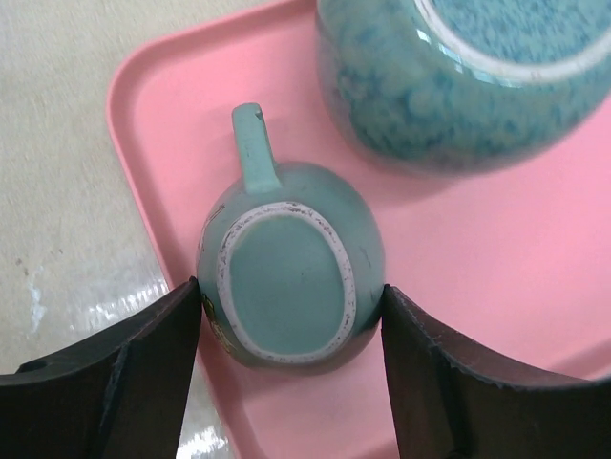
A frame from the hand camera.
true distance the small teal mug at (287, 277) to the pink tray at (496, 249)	12 centimetres.
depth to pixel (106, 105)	16 centimetres.
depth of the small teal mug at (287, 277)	11 centimetres.
